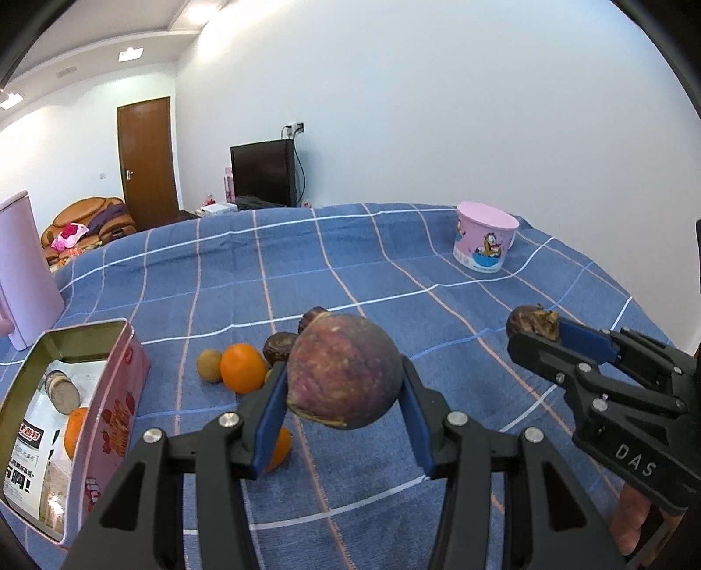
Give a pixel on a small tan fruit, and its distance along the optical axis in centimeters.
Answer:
(209, 364), 18.1 centimeters

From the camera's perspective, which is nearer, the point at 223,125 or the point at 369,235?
the point at 369,235

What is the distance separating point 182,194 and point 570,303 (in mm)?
4517

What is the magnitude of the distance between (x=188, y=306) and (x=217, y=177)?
2.731 m

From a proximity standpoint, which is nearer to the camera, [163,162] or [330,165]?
[330,165]

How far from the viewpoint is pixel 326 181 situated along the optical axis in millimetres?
1474

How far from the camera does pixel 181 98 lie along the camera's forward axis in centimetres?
244.5

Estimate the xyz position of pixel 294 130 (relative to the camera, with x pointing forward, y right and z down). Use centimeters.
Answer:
(143.5, -30.7, -107.7)

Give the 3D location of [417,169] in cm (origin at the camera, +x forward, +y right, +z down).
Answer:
(107.3, 33.8, -59.0)

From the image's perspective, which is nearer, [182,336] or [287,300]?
[182,336]

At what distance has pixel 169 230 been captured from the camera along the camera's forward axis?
1.110 feet

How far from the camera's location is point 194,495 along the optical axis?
110mm

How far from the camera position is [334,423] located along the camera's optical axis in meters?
0.092

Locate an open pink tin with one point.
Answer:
[116, 395]

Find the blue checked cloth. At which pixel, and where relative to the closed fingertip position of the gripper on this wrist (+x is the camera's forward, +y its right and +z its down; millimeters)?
(351,271), offset (217, 11, -72)

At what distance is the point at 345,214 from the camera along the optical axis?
0.399m

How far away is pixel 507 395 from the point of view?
17.6 centimetres

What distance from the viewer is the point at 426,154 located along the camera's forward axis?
101.4cm

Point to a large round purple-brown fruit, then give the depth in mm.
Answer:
[346,351], 93 mm

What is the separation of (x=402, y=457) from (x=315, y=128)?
1650mm

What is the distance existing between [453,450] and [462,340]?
18.1cm
